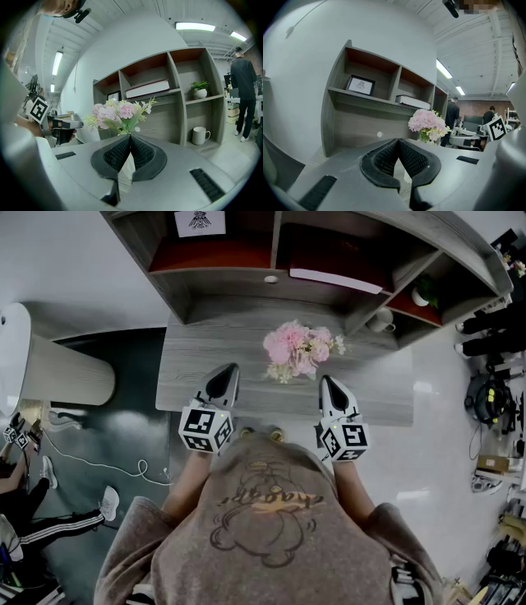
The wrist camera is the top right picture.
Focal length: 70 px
[request] Find which of pixel <398, 100> and the flowers located at <428, 123> lies farther from the camera.
[reply] Pixel <398, 100>
[request] Camera distance of pixel <373, 49>?
[reply] 0.389 m
[request] So how far is pixel <366, 126> from pixel <425, 75>?
[reply] 0.703 m
[request] Which has the lower depth value, pixel <345, 91> or pixel <362, 89>?
[reply] Pixel <345, 91>
[request] camera to pixel <366, 126> distance pls
[reply] 0.396 m
[request] Along the viewing direction, how far away is pixel <425, 75>?
[reply] 0.613 m
[request] What is the true 3D distance from the flowers located at <428, 123> to pixel <345, 91>?
[reply] 0.315 m
